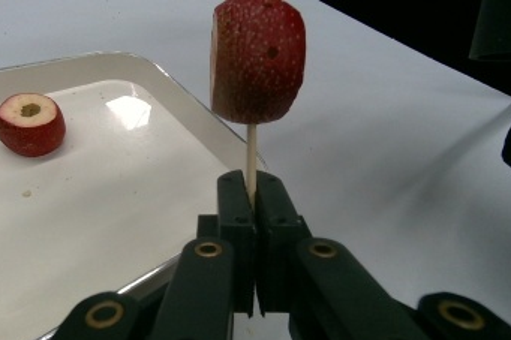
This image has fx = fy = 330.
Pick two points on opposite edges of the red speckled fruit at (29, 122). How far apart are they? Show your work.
True size: about 3.3 cm
Edge pixels: (29, 93), (29, 156)
Apparent size = 156 - 93 = 63 px
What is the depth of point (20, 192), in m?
0.148
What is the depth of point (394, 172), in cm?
21.4
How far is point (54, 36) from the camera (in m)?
0.251
